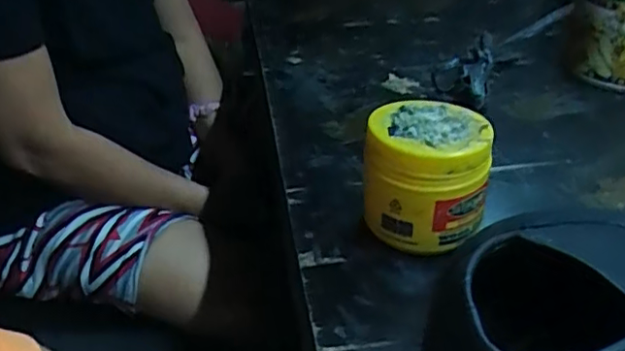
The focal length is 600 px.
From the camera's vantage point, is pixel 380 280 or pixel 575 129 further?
pixel 575 129

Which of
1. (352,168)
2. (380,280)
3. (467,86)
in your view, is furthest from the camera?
(467,86)

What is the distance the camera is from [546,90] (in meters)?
0.650

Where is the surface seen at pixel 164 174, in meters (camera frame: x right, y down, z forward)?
(-0.190, -0.002, 0.770)

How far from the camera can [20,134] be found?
2.139ft

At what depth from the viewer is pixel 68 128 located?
0.697 m

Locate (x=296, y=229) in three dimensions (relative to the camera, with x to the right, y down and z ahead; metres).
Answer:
(-0.013, 0.045, 0.497)

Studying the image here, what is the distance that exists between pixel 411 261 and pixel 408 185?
0.079 m

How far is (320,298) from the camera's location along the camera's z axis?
42.8cm

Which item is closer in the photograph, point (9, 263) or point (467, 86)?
point (467, 86)

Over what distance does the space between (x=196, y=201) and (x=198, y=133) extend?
0.583 ft

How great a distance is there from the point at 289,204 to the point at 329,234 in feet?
0.174

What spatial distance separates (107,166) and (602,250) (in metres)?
0.538

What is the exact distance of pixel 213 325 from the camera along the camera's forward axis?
65.7 cm

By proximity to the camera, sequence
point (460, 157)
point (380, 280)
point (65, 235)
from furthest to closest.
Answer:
point (65, 235) > point (380, 280) > point (460, 157)

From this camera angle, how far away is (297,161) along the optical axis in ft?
1.864

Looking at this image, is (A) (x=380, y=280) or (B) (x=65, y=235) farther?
(B) (x=65, y=235)

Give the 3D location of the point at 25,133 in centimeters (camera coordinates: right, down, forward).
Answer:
(-31.2, -4.6, 65.1)

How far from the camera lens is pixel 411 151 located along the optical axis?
1.334ft

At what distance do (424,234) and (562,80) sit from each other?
0.336 m

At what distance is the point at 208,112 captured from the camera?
2.788 ft

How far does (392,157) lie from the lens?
1.362 ft

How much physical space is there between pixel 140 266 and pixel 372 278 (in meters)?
0.312
